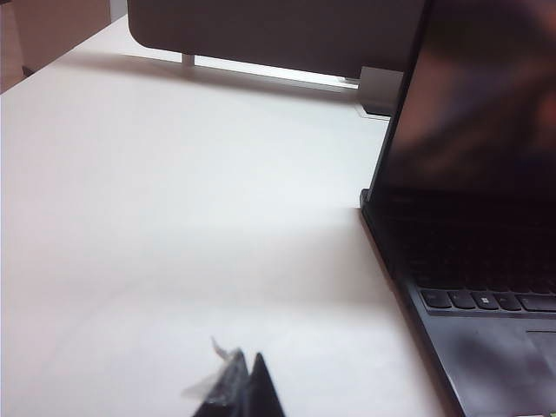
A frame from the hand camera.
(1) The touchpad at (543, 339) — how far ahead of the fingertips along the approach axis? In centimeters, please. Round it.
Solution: 13 centimeters in the pointing direction.
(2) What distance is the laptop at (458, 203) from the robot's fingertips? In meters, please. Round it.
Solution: Around 0.36 meters to the laptop at (458, 203).
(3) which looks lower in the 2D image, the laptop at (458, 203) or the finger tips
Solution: In the 2D image, the finger tips appear lower than the laptop at (458, 203).
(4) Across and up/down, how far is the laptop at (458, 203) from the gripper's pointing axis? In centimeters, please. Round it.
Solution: You'd move 18 centimeters right and 11 centimeters down.
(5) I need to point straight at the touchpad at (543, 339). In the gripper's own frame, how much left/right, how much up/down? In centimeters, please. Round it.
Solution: Shift 19 centimeters right and 13 centimeters down.
